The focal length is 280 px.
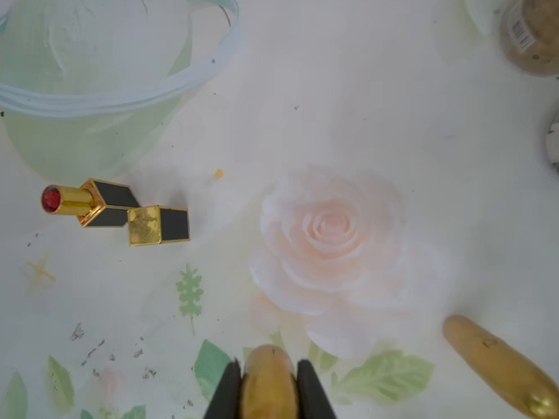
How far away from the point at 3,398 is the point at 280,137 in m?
0.320

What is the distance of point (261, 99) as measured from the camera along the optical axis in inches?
8.01

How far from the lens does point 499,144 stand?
0.174 metres

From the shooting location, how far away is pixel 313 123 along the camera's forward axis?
19.6 centimetres

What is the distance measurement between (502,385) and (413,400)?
75mm

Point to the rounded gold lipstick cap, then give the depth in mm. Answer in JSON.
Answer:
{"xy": [267, 397], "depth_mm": 73}

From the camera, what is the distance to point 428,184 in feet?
0.593

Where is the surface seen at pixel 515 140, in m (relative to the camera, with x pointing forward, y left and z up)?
(0.173, -0.138, 0.038)

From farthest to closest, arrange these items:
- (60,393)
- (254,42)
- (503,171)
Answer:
(60,393), (254,42), (503,171)

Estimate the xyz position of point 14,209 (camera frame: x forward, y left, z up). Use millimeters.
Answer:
(243, 237, 0)

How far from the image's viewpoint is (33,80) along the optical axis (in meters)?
0.243

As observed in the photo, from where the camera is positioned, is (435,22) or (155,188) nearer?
(435,22)

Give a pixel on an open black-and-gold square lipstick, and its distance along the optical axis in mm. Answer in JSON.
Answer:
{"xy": [84, 203], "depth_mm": 176}

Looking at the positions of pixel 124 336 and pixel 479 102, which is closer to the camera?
pixel 479 102

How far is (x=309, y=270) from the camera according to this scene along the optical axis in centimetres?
19.2

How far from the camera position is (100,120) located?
229 mm

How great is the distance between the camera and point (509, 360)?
0.122 m

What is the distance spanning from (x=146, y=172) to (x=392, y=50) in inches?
7.62

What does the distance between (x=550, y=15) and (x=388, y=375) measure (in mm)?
197
